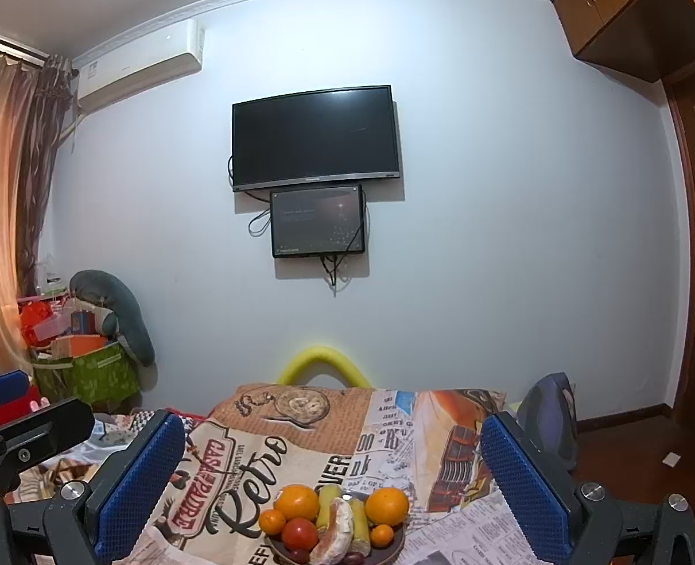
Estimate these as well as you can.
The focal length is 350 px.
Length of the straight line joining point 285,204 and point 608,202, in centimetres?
Roughly 157.7 centimetres.
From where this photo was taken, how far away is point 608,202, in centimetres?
I'd estimate 141.2 centimetres.
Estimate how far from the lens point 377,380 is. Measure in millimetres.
Close to 1557 millimetres.
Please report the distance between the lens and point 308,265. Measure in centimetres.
Around 154.8 centimetres.
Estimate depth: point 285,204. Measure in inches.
Roughly 57.5 inches.
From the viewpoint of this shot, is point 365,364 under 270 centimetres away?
Yes.
